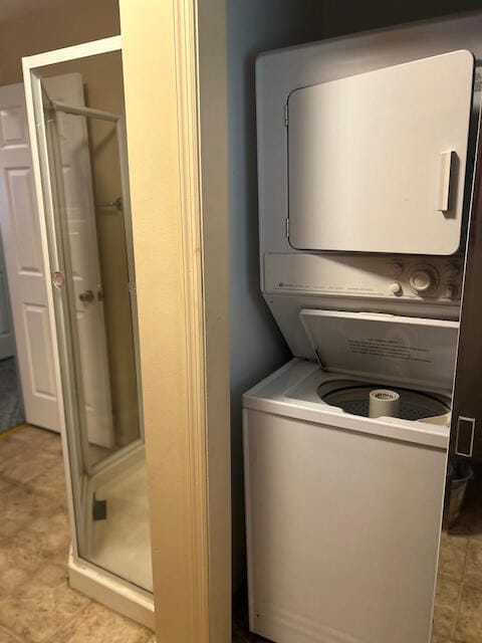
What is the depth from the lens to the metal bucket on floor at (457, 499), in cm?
111.9
